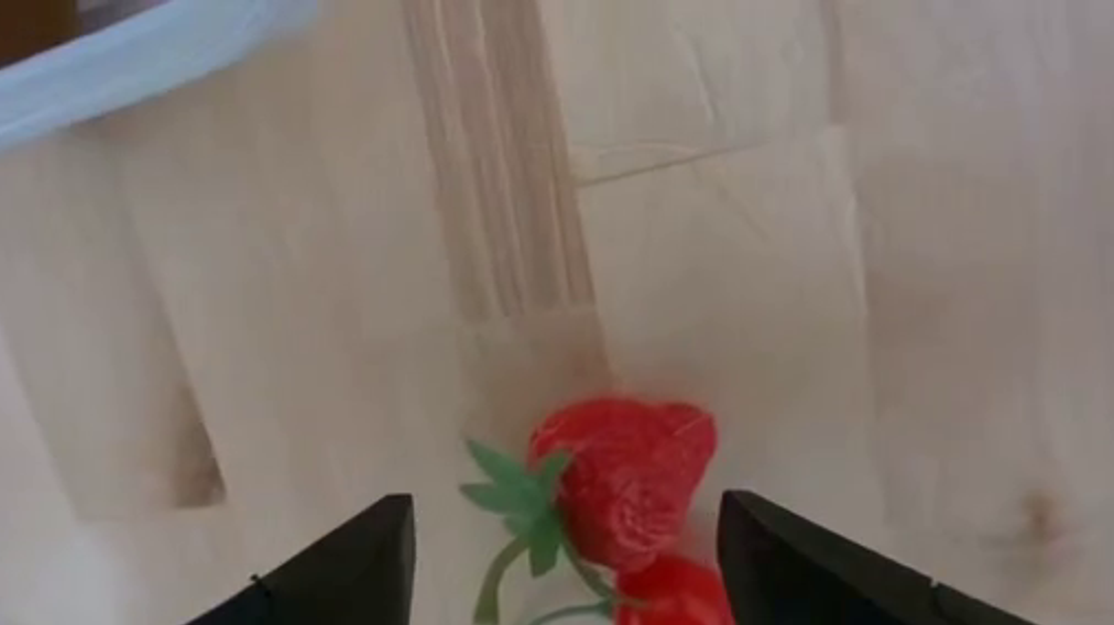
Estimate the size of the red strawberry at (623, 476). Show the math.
Actual span ≈ 3.2 cm
Edges: (532, 438), (688, 503)
Span in the image = √((688 - 532)² + (503 - 438)²) = 169 px
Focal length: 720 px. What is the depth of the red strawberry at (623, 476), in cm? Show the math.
Depth = focal length × actual span / span in the image = 720 × 3.2 / 169 = 13.6 cm
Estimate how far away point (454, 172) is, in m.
0.142
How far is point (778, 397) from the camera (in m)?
0.144
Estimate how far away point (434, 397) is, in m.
0.156
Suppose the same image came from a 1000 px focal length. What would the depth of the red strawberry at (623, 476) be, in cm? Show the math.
Depth = focal length × actual span / span in the image = 1000 × 3.2 / 169 = 18.9 cm
